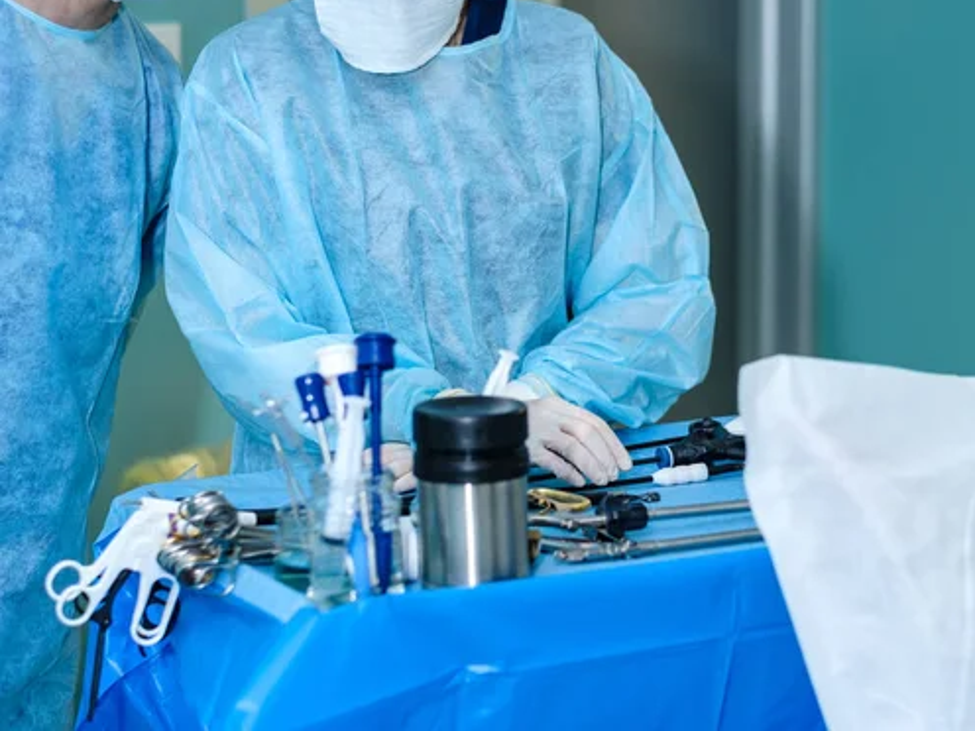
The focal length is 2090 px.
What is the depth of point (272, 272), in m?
2.491
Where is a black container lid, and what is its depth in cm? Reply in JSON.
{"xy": [470, 441], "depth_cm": 178.6}
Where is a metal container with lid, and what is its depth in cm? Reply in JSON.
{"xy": [472, 490], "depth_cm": 179.4}
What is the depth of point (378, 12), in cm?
251.4
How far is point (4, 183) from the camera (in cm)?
263.2
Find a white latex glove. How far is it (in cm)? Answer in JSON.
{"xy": [574, 443], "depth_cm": 226.0}
